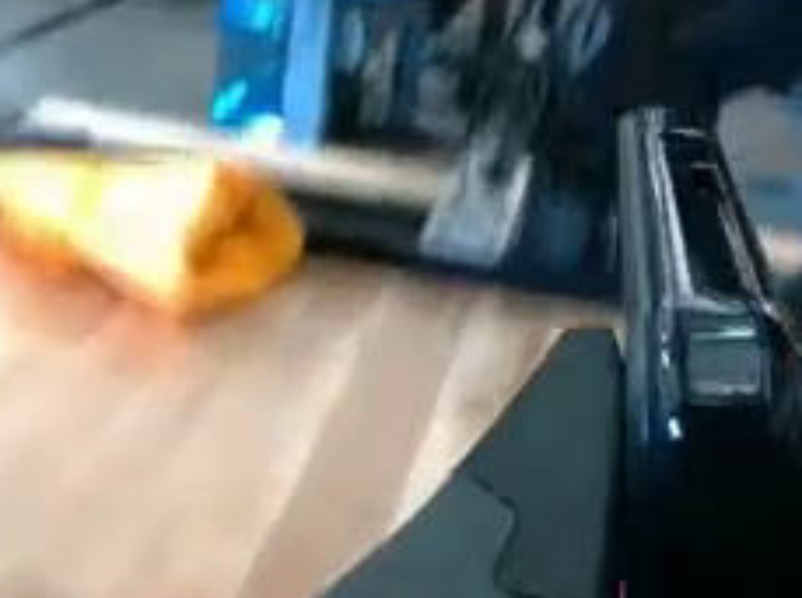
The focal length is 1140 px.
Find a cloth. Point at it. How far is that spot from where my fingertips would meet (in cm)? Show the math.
Where the fingertips would meet: at (663, 381), depth ~ 11.0 cm
Cloth: at (180, 225), depth ~ 60.0 cm
Ahead = object depth - fingertip depth = 60.0 - 11.0 = 49.0 cm
Right of the fingertips ~ -21.0 cm
Down from the fingertips ~ 0.4 cm
Total distance = sqrt(ahead**2 + right**2 + down**2) = sqrt(49.0**2 + (-21.0)**2 + 0.4**2) = 53.3 cm
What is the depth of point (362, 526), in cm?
47.1
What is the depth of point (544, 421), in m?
0.083
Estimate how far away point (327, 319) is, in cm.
63.7
